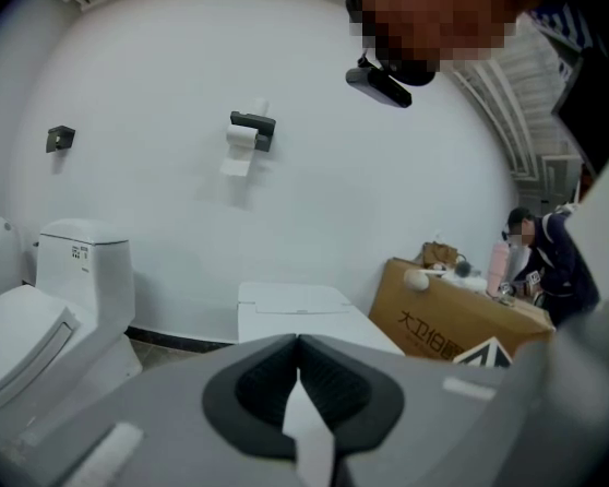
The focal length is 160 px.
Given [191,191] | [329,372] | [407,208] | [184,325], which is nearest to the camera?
[329,372]

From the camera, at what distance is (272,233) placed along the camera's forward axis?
700 mm

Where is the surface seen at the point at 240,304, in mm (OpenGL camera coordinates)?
(-178, -170, -421)

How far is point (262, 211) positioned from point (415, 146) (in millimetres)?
1007

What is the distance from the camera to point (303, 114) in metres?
0.653

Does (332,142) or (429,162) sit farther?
(429,162)

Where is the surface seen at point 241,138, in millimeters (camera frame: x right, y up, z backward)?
(-220, 383, -514)

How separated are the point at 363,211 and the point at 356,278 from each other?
0.361 metres

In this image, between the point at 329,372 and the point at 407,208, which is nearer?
the point at 329,372

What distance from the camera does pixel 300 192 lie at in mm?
709

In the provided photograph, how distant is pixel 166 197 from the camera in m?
0.548

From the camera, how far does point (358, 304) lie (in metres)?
0.901

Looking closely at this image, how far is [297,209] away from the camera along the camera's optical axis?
716mm

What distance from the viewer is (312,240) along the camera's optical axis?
0.759 m

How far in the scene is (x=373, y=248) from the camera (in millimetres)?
865

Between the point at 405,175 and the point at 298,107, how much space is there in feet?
2.253

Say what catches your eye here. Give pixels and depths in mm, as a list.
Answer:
- paper holder (252, 128): 522 mm
- toilet (290, 313): 437 mm

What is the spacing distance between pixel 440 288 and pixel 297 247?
63.7 cm
